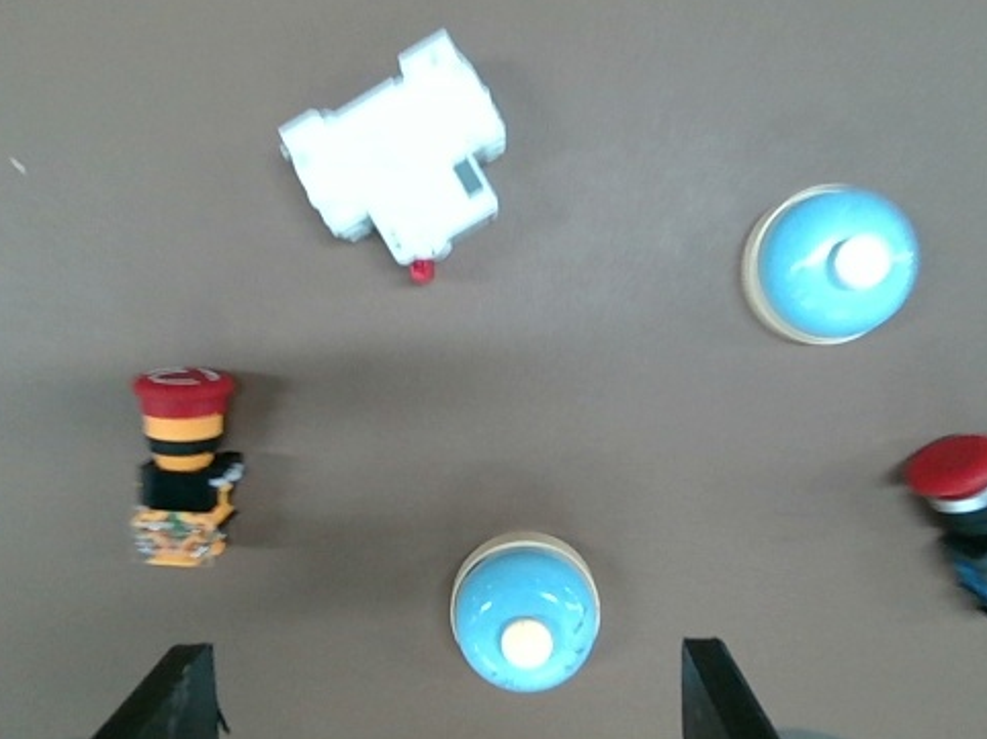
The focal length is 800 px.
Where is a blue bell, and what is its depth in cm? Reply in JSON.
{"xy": [523, 613], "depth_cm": 31.3}
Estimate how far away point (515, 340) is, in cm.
33.6
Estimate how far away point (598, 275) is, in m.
0.334
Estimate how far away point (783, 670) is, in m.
0.349
